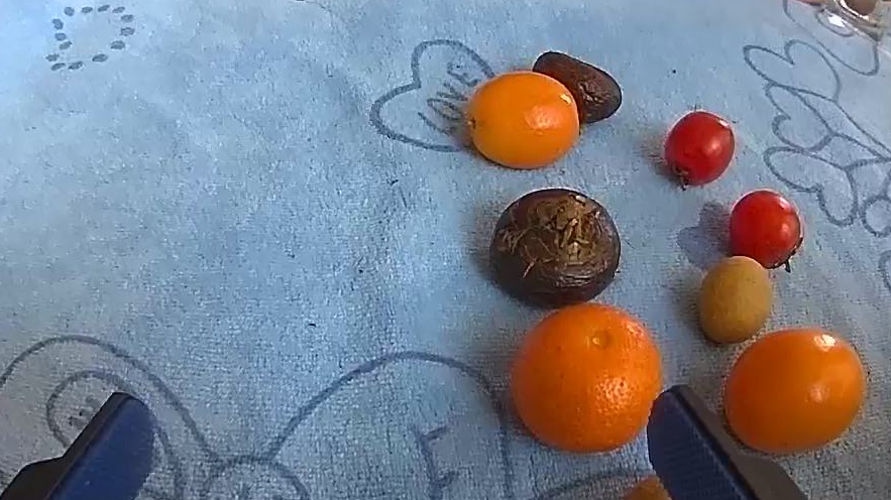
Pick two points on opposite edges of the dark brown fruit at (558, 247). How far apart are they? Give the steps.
True size ≈ 4.0 cm
Endpoints: (490, 247), (620, 247)
Size in the image = 620 − 490 = 130 px
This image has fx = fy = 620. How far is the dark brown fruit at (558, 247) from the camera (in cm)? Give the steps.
Distance = focal length × true size / size in the image = 620 × 4.0 / 130 = 19.1 cm
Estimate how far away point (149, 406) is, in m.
0.15
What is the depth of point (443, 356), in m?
0.17
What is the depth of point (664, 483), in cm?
9.7
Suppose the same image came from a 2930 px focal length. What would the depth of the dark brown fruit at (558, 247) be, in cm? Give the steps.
Distance = focal length × true size / size in the image = 2930 × 4.0 / 130 = 90.2 cm
